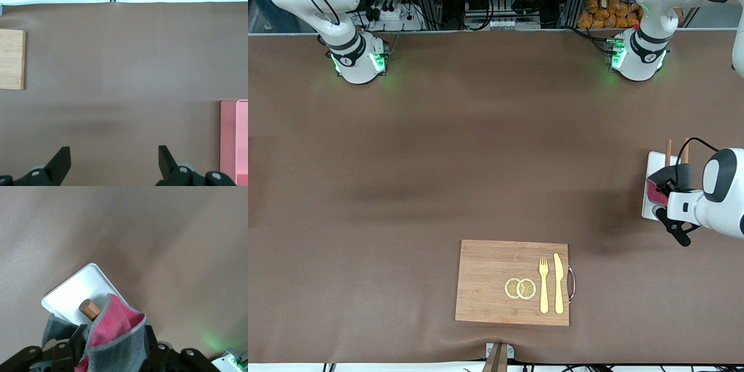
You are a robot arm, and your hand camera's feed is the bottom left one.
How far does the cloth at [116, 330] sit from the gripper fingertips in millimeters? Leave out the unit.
8
